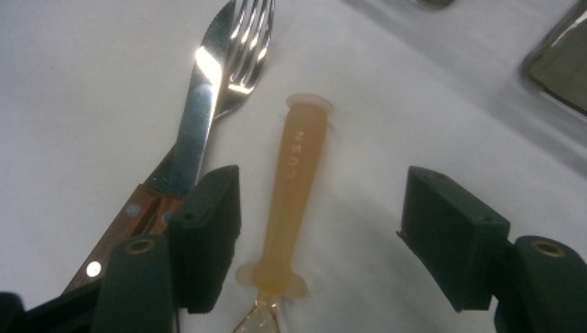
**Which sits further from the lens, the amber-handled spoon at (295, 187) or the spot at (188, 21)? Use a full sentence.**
Ranking the spot at (188, 21) and the amber-handled spoon at (295, 187) by depth, the farther comes out as the spot at (188, 21).

